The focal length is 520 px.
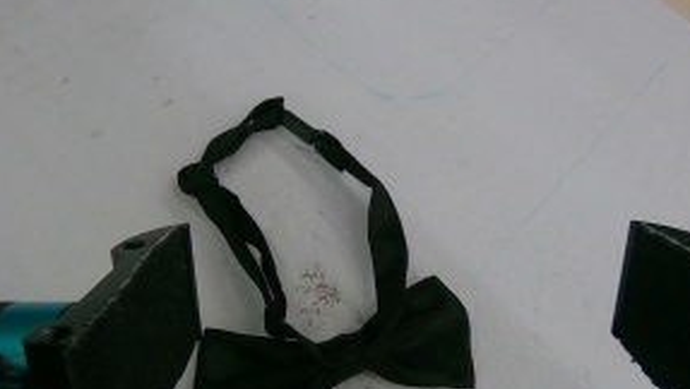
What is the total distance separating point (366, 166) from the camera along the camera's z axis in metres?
0.23

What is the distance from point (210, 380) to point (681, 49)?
0.32 meters

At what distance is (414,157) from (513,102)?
6.7 centimetres

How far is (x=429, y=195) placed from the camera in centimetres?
23.3

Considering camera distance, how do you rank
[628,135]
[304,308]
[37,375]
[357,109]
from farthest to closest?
1. [628,135]
2. [357,109]
3. [304,308]
4. [37,375]

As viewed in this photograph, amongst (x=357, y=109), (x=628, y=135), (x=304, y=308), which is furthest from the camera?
(x=628, y=135)

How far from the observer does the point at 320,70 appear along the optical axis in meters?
0.26

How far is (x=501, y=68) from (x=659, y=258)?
209 millimetres

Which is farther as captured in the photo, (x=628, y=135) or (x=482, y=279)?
(x=628, y=135)

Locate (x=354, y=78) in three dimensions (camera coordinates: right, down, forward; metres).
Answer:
(0.005, -0.056, 0.258)

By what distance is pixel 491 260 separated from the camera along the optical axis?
0.728 feet

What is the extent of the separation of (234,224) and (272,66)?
9.3 centimetres

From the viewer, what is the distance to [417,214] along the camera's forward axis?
22.7 cm

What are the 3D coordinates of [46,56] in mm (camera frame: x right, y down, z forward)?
(-132, -61, 236)

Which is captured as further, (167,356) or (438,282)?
(438,282)

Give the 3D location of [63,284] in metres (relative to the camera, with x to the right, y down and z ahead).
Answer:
(-0.103, 0.033, 0.189)

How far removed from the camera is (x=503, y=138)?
10.04 inches

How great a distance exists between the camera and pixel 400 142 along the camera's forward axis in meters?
0.24

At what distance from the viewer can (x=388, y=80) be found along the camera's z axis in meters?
0.26

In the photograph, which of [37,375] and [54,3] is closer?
[37,375]

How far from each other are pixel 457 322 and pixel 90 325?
147 mm

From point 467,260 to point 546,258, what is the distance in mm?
37

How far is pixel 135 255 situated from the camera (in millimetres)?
81
